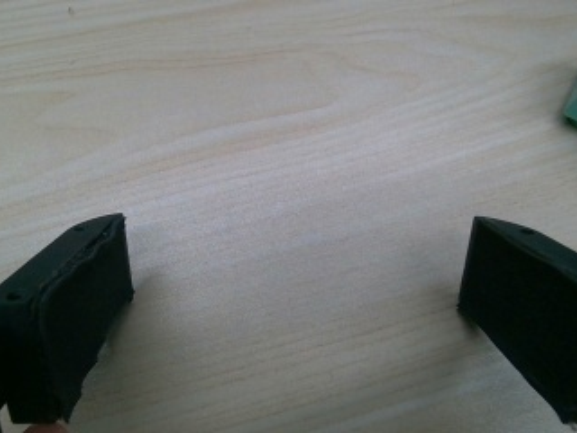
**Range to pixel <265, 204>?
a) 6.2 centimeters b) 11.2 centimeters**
b)

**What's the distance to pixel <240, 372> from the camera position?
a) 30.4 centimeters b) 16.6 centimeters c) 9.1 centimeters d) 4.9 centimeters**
c)

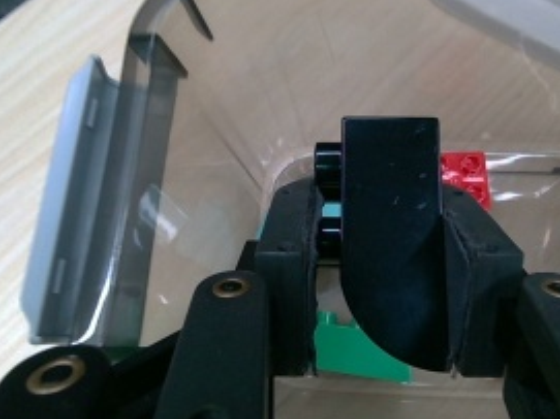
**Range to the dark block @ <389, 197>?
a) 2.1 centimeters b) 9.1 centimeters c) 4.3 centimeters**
b)

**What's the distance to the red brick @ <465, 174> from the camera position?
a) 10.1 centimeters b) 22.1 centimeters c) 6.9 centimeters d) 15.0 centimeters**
b)

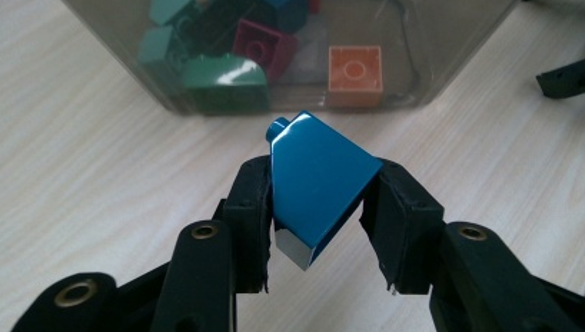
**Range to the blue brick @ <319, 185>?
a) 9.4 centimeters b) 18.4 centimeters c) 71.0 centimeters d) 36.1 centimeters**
a)

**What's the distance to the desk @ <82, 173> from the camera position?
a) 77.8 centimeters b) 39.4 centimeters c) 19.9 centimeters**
c)

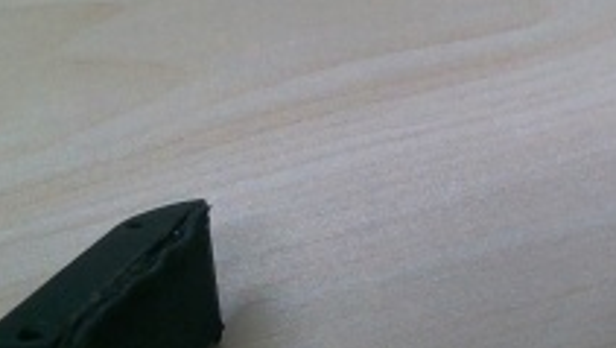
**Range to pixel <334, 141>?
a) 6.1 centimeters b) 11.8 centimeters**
b)

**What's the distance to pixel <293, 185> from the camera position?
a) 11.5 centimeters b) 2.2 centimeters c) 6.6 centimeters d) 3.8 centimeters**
a)

